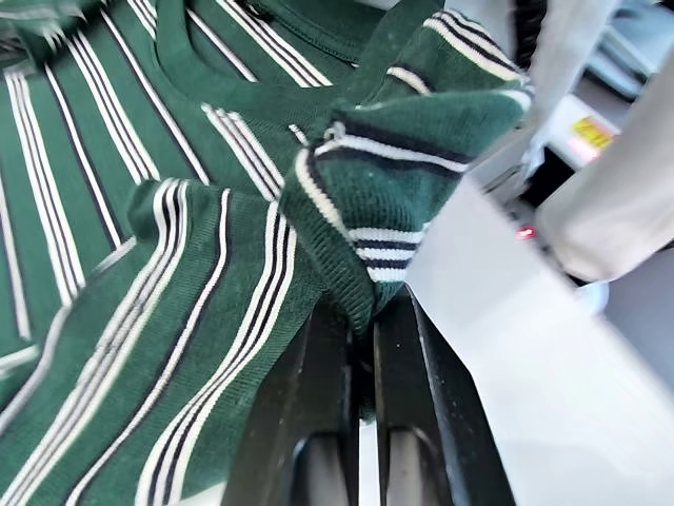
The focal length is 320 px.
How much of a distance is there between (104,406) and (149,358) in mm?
31

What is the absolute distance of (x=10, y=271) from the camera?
187mm

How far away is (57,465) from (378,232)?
0.190m

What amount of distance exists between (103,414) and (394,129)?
17.7 centimetres

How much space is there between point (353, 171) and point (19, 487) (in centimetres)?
21.9

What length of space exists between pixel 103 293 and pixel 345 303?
0.529 feet

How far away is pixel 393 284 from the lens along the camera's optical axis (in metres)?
0.067

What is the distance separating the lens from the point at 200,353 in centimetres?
14.5

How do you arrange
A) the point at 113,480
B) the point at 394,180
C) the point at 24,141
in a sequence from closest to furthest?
1. the point at 394,180
2. the point at 113,480
3. the point at 24,141

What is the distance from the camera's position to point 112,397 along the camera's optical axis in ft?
0.492

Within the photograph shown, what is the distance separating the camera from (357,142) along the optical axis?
0.069 metres

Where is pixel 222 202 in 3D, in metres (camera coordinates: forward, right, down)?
(0.163, -0.064, -0.035)

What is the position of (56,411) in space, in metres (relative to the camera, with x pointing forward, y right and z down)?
(0.156, -0.144, 0.069)

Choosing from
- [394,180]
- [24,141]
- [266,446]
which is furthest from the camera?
[24,141]

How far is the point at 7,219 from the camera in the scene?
7.87 inches

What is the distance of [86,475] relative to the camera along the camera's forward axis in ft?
0.460

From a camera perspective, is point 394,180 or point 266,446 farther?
point 394,180

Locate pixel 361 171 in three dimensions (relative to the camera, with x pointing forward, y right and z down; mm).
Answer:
(65, 3, -20)

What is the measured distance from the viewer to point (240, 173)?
0.594 feet

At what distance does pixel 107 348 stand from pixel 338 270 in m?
0.151

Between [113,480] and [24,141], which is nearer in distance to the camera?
[113,480]

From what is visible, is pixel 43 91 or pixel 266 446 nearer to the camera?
pixel 266 446

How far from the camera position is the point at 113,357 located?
154 millimetres
